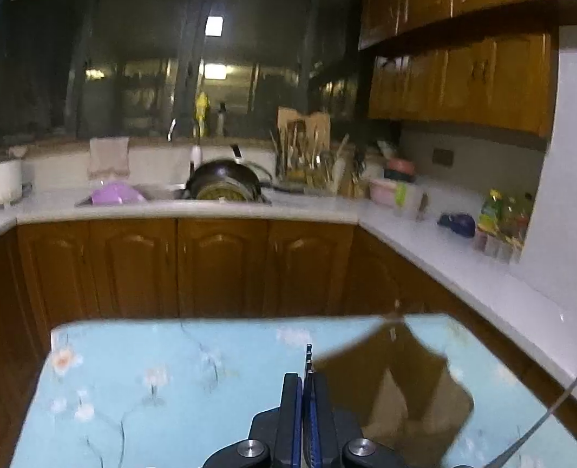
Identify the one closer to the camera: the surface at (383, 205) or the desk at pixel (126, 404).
The desk at pixel (126, 404)

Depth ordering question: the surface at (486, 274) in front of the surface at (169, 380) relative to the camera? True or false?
False

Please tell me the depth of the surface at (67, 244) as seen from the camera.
Approx. 112.8 centimetres

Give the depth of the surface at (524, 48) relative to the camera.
Approx. 75.5 centimetres

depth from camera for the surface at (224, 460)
Approx. 6.4 centimetres

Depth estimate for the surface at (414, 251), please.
Approx. 96.9 centimetres

